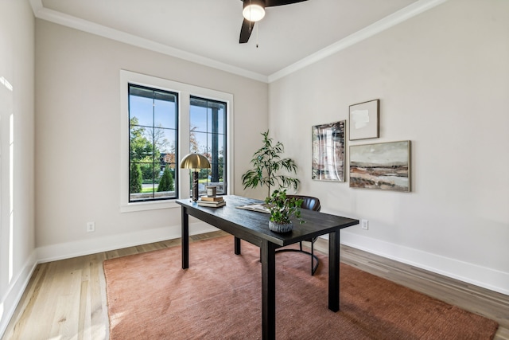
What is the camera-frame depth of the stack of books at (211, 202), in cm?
229.5
